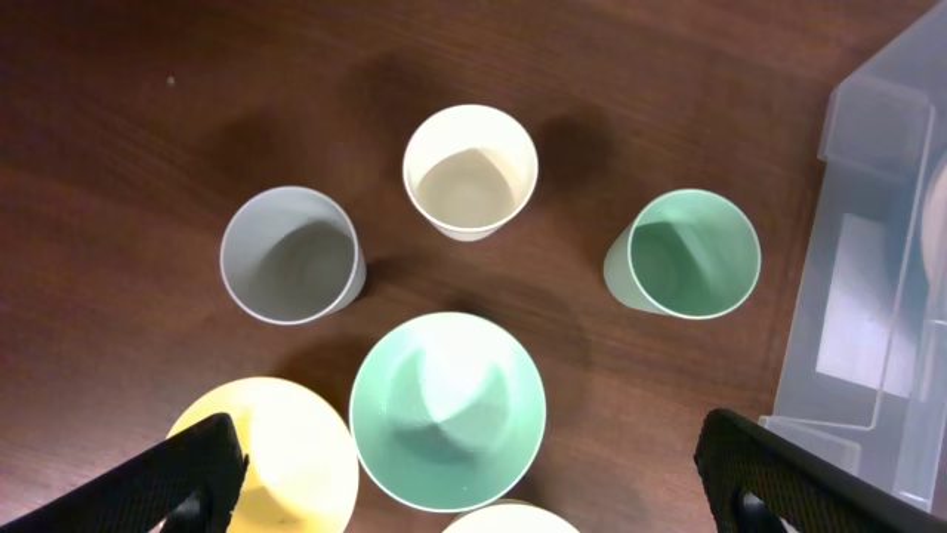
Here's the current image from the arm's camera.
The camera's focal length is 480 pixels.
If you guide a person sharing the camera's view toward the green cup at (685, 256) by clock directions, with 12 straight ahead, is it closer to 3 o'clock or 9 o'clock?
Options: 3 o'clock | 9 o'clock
3 o'clock
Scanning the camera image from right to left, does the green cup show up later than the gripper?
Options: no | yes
no
